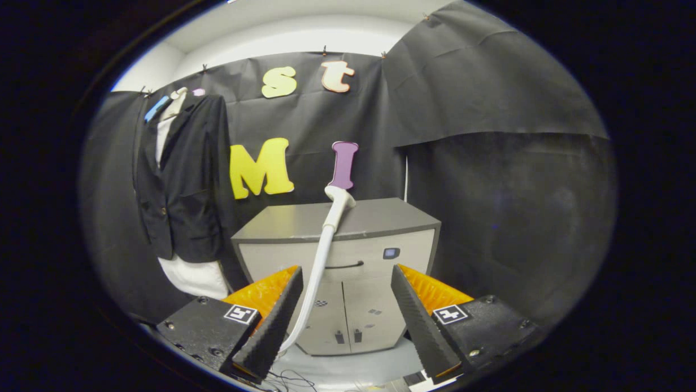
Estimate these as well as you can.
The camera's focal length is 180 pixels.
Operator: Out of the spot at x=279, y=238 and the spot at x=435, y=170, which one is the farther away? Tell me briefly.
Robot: I'd go with the spot at x=435, y=170.
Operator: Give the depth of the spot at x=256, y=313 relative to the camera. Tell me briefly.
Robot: The depth is 6.6 centimeters.
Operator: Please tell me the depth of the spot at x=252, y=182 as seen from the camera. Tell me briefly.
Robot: It's about 82.0 centimeters away.
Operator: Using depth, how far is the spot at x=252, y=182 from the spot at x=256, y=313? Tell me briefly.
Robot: approx 87.9 centimeters
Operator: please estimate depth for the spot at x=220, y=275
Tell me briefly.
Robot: 39.5 centimeters, roughly.
